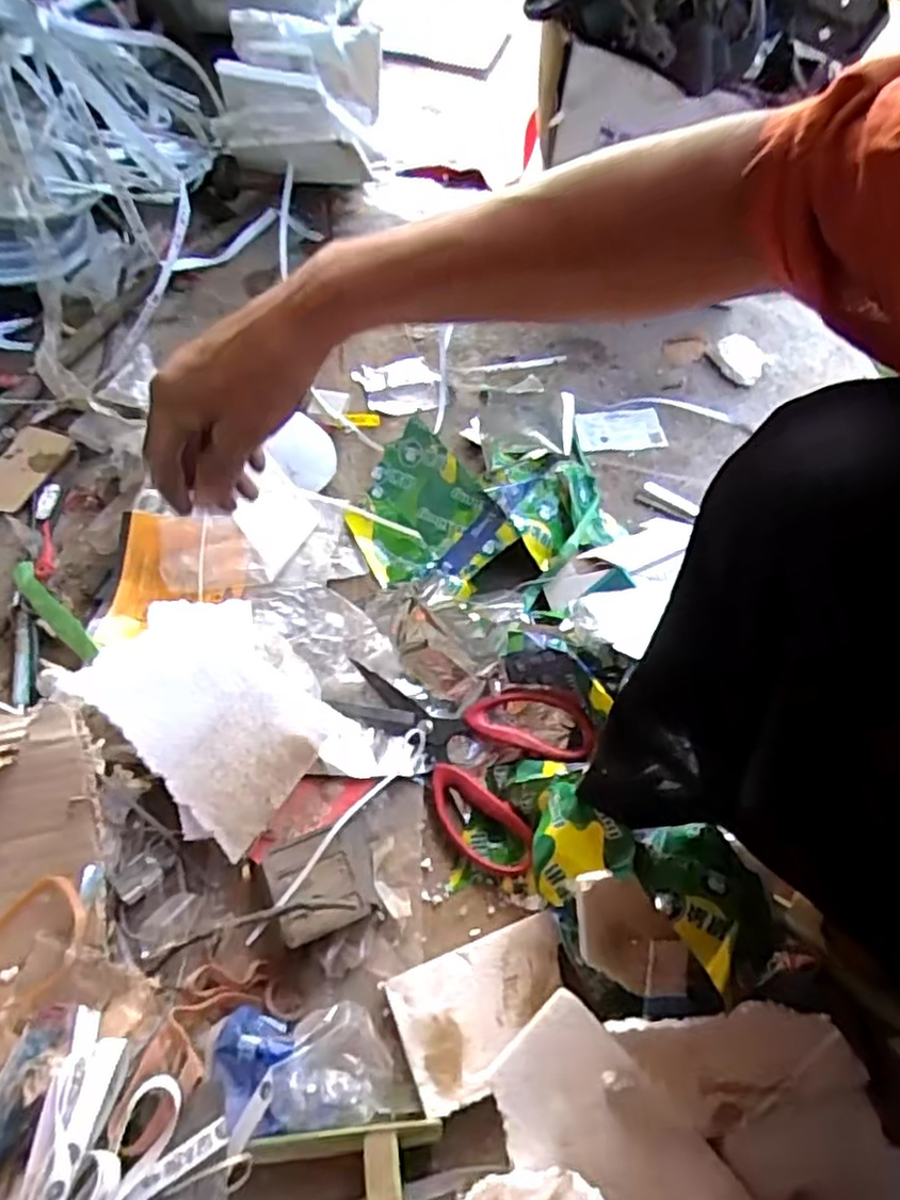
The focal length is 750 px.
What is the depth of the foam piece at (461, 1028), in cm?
50.5
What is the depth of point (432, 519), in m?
0.647
